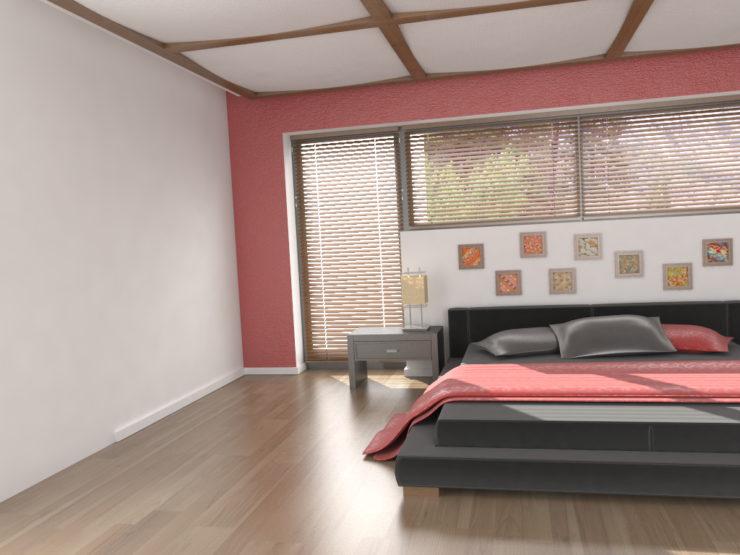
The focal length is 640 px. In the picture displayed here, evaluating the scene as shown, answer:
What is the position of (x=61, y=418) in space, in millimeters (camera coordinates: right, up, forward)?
(-1666, -758, 3455)

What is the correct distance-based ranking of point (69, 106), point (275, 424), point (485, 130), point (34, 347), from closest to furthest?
1. point (34, 347)
2. point (69, 106)
3. point (275, 424)
4. point (485, 130)

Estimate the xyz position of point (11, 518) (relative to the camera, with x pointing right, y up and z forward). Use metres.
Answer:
(-1.59, -1.07, 2.85)

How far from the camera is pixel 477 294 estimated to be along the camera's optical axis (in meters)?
5.14

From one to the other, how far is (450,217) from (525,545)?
11.2ft

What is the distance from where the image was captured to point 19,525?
109 inches

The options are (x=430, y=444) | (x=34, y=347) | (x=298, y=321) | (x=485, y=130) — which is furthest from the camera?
(x=298, y=321)

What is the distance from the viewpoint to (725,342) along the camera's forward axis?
4.17 meters

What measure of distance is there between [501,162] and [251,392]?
2.78m

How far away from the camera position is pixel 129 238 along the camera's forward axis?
163 inches

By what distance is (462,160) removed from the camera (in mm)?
5430

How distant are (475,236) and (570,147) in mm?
1089

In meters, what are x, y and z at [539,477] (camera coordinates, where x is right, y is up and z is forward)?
(0.71, -0.84, 2.70)

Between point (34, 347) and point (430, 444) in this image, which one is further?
point (34, 347)

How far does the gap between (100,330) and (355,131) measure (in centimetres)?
276

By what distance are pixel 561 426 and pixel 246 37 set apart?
2.75 meters

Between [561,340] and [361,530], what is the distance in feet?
7.53

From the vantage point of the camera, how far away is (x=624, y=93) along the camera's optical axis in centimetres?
489

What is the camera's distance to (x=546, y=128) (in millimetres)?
5211

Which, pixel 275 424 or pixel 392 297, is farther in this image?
pixel 392 297

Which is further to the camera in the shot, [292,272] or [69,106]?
[292,272]

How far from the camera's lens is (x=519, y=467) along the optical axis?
2720 mm

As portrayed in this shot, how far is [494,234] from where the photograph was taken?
5.08m
